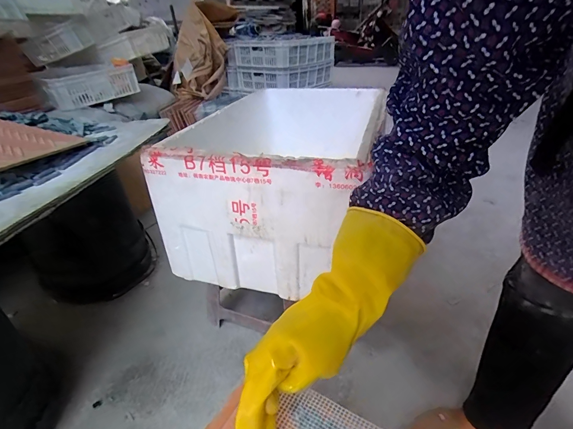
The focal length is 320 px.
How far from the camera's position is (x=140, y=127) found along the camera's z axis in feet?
3.314

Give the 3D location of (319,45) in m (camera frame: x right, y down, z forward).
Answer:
(0.208, -1.069, 2.048)

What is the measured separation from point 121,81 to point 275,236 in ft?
5.806

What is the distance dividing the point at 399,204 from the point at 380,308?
103 millimetres

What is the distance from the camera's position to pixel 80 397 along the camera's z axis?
0.699 m

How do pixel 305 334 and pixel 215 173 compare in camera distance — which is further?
pixel 215 173

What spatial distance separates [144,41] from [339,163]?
2376mm

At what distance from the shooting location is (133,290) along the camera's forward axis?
3.249 ft

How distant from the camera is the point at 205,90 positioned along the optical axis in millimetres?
2410

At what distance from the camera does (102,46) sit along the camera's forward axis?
2021 mm

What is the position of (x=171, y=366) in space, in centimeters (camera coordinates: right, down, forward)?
(-27.7, 36.7, 78.3)

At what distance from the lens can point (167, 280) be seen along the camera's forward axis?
1.051m

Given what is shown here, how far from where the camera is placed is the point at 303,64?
2037mm

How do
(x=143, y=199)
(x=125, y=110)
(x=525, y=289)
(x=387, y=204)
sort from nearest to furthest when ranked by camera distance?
(x=387, y=204), (x=525, y=289), (x=143, y=199), (x=125, y=110)

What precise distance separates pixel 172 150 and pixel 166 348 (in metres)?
0.579

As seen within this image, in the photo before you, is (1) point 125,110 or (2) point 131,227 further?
(1) point 125,110

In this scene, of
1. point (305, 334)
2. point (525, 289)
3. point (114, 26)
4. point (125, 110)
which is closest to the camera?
point (305, 334)

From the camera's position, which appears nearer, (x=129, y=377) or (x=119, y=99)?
(x=129, y=377)

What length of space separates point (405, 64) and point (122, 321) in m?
0.908

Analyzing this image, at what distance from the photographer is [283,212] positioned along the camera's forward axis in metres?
0.473

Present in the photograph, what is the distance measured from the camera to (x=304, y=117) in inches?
35.66

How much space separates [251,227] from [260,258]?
0.220 ft

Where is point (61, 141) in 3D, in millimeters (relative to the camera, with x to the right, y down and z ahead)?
(-532, -172, 768)
